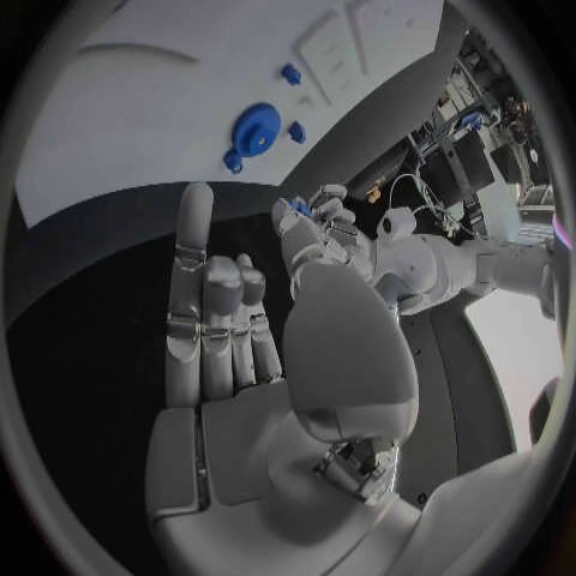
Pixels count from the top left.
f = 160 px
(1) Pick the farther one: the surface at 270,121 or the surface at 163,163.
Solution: The surface at 270,121
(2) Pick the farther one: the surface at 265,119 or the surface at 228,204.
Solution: The surface at 228,204
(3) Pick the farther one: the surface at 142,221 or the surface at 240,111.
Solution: The surface at 142,221
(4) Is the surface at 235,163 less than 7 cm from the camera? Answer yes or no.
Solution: No
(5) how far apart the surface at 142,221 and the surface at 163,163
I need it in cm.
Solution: 8.3 cm
